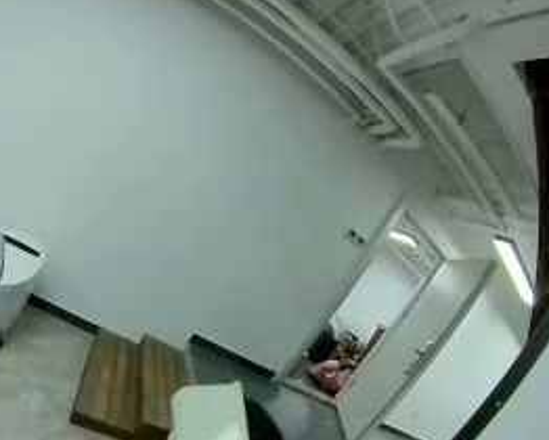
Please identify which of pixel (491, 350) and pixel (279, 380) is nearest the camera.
pixel (279, 380)
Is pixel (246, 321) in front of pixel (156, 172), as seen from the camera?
No.
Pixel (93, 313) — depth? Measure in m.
2.05
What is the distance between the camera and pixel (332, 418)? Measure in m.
2.71
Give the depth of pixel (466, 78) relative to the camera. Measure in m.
1.85
